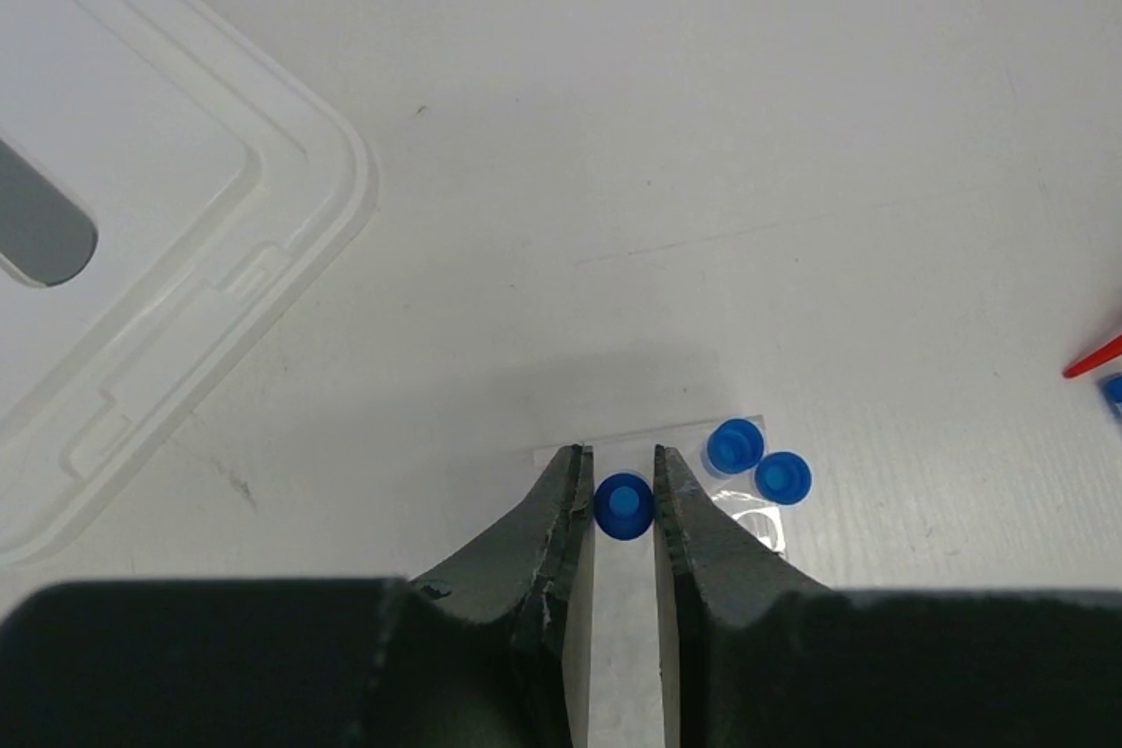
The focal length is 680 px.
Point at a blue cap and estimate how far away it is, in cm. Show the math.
Location: (783, 476)
Edges: (755, 478), (811, 478)
Size in pixels = 811 - 755 = 56 px
True size ≈ 1.3 cm
Depth = focal length · true size / size in pixels = 680 · 1.3 / 56 = 15.8 cm
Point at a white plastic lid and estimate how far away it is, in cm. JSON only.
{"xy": [209, 164], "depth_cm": 26.2}
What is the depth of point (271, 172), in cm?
26.1
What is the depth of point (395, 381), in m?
0.259
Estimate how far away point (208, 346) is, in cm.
25.1
